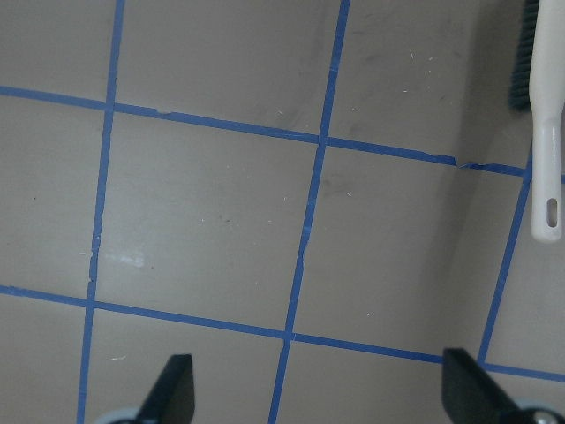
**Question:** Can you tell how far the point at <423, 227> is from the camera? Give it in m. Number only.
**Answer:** 0.474

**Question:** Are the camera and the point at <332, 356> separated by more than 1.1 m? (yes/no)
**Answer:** no

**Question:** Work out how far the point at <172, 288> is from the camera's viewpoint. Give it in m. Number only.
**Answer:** 0.494

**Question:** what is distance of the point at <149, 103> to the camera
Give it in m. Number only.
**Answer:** 0.460

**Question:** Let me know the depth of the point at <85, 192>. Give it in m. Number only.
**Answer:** 0.478

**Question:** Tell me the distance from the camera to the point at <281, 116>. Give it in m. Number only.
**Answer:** 0.458

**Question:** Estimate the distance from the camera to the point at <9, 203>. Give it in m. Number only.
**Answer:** 0.483

